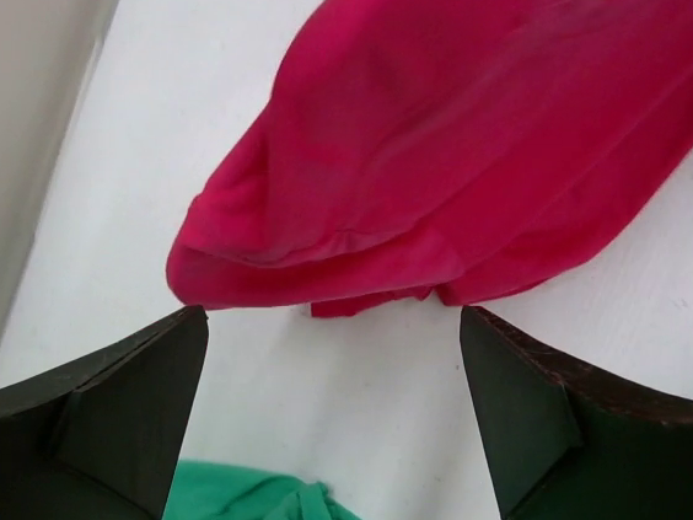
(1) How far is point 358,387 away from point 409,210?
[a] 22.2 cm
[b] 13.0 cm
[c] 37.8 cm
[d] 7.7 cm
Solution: a
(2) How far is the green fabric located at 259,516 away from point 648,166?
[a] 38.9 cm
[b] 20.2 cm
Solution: a
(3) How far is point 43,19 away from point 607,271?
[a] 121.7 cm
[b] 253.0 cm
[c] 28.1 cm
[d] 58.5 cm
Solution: d
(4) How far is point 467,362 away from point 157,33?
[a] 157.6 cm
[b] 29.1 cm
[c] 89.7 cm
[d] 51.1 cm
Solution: d
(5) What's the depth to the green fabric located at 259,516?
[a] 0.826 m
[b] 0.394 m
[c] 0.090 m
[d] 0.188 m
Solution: b
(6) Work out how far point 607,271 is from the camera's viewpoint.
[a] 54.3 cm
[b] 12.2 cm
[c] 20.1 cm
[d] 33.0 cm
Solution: d
